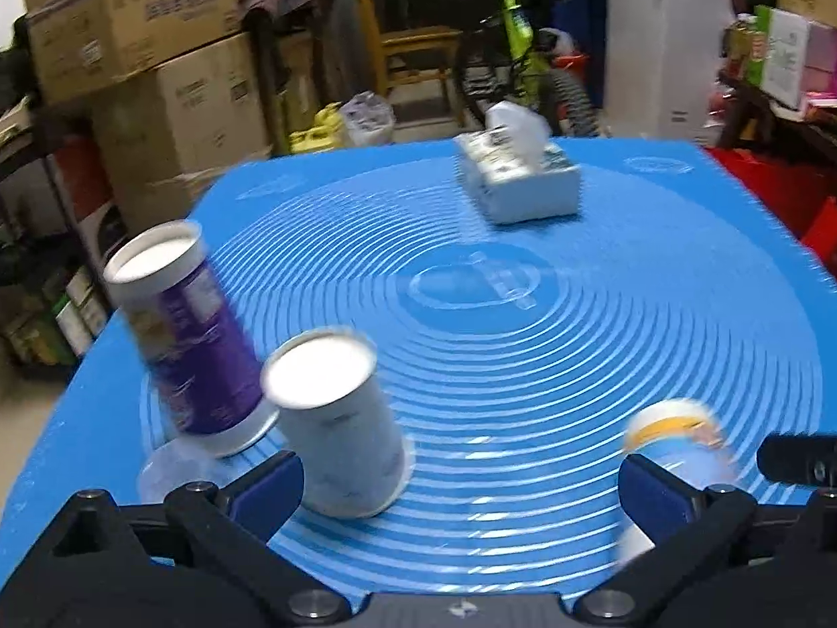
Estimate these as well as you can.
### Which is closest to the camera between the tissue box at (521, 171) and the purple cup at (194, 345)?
purple cup

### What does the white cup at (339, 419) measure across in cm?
5.1

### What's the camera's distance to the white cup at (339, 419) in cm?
20.4

